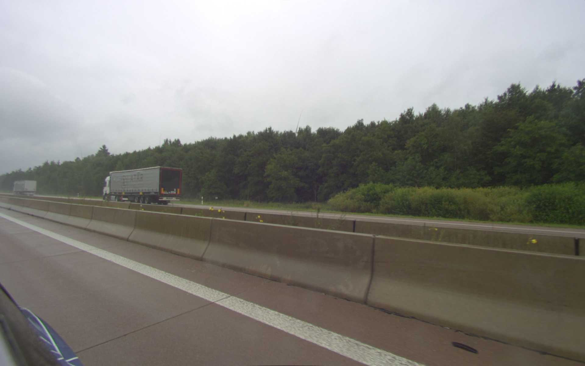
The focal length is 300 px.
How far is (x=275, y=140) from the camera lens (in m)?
71.0

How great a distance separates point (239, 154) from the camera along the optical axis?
72.8 meters

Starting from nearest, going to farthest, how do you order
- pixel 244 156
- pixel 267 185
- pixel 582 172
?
1. pixel 582 172
2. pixel 267 185
3. pixel 244 156

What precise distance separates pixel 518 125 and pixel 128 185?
46573mm

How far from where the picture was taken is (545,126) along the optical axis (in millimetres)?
32722

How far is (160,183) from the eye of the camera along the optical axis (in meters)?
30.8

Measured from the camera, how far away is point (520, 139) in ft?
111

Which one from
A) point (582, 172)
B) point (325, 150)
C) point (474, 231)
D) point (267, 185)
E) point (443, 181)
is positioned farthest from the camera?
point (267, 185)

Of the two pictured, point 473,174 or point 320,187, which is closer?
point 473,174

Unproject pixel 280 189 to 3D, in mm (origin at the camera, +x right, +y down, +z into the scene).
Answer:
(-1504, 1337, 57508)

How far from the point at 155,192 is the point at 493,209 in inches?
1219

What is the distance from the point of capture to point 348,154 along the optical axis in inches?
2199

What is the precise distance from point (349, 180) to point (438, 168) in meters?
16.4

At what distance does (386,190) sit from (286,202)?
32054mm

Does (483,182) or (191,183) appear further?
(483,182)

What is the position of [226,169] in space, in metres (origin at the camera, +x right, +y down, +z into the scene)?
(-14.51, -2.91, 71.90)

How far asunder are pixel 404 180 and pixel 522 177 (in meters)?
12.6

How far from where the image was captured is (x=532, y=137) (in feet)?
109

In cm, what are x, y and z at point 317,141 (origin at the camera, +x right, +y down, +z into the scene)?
(627, -811, 6350)

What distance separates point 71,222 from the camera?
11640mm

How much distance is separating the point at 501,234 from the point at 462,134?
130 ft

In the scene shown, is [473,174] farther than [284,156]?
No

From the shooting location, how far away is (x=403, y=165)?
4343 centimetres
